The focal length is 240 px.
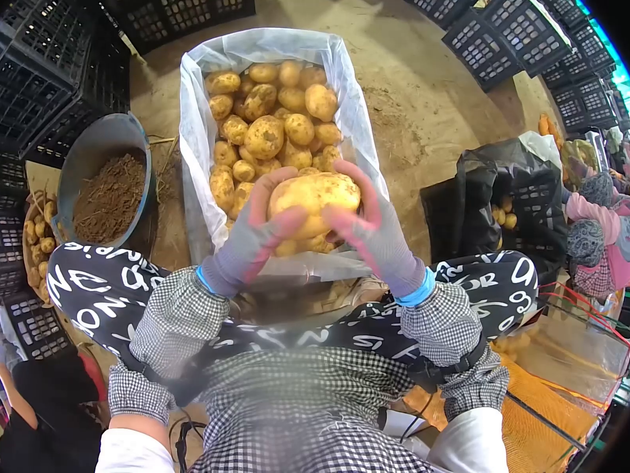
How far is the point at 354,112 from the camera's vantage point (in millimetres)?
413

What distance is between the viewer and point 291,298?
2.210ft

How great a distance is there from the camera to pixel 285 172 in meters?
0.288

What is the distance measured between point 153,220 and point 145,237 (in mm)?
72

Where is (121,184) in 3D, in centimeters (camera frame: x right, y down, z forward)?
(-57.3, -16.2, 54.5)

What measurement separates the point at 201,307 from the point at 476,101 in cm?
126.4

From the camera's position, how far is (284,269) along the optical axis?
0.406 m

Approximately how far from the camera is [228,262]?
251 mm

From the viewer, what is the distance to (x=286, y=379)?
0.318 m

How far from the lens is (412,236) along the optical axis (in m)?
0.724

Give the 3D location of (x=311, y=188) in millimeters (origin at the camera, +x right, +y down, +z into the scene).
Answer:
(-4, -52, 259)

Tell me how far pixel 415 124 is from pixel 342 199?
2.144ft

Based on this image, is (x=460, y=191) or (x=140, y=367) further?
(x=460, y=191)

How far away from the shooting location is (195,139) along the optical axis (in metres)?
0.375

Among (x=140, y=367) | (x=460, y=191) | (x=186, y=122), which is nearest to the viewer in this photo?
(x=140, y=367)

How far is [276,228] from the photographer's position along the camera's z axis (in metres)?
0.245

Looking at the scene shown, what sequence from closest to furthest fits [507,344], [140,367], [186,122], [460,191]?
[140,367], [186,122], [460,191], [507,344]

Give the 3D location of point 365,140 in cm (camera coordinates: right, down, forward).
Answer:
(9.3, -17.3, 40.8)

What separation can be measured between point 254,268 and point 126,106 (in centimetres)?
87.5

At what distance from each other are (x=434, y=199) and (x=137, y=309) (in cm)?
75.1

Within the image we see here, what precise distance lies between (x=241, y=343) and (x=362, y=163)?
372 millimetres

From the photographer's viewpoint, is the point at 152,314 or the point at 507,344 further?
the point at 507,344
